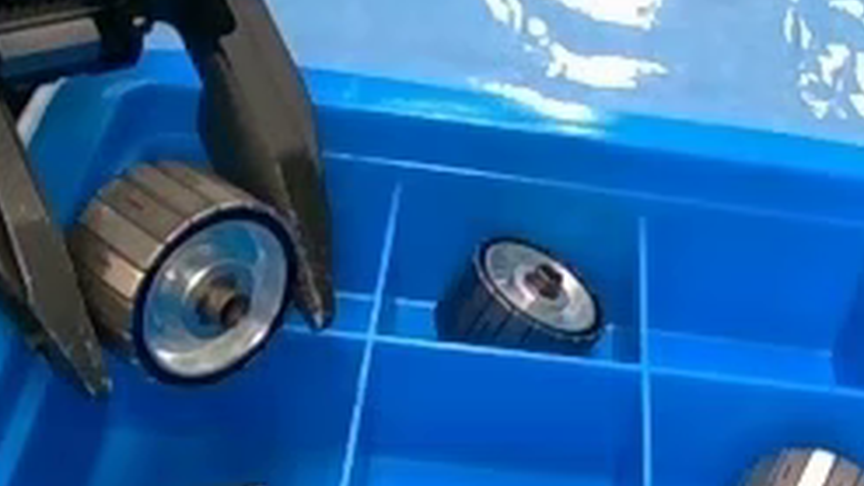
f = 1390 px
Question: What depth would a depth sensor at the camera report for the metal roller near (180, 260)?
Answer: 22.8 cm.

Question: I need the width of the metal roller near (180, 260).
Answer: 3.7 cm.

